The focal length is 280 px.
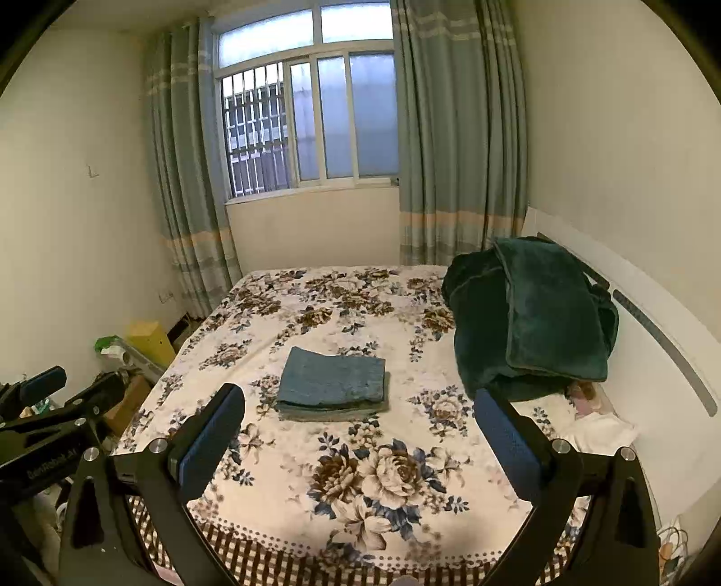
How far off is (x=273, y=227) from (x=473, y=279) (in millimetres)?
1408

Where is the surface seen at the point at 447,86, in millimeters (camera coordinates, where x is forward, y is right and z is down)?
(1156, 510, -1250)

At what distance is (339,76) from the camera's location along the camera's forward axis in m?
1.39

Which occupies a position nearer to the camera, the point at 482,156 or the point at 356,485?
the point at 356,485

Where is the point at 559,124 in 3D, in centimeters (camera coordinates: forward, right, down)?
(88.2, 101.2, -90.6)

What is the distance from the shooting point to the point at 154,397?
0.83m

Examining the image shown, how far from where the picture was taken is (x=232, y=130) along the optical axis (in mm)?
1629

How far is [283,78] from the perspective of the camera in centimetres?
140.1

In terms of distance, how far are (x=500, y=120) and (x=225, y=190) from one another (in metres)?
1.91

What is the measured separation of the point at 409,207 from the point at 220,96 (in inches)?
64.43

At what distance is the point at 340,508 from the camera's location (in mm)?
525

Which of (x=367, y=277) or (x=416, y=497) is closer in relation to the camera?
(x=416, y=497)

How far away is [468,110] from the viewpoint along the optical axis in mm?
1218

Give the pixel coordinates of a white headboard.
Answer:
(653, 360)

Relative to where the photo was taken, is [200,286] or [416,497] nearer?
[416,497]

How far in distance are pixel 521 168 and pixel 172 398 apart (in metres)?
2.10

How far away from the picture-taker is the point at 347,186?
1.66 metres

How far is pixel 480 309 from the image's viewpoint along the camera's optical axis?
0.83 metres
